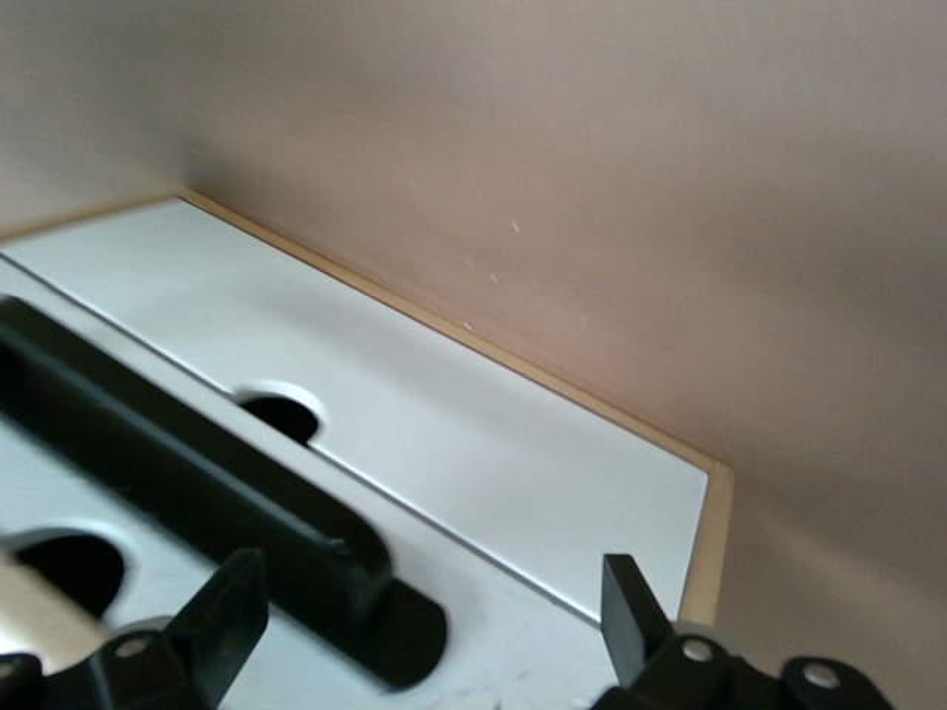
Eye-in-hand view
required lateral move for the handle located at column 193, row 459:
left
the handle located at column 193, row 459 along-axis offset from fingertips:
7mm
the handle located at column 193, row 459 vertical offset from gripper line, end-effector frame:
up: 29mm
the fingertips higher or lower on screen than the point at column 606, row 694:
higher
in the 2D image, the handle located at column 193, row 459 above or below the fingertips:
above
